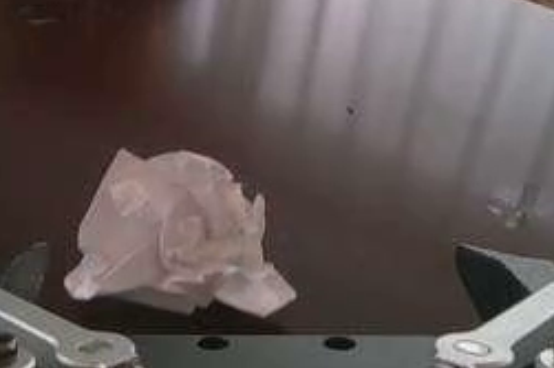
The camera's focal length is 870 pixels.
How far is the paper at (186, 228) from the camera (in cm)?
23.8
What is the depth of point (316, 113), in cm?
34.3
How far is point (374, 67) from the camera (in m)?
0.39
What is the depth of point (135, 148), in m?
0.31
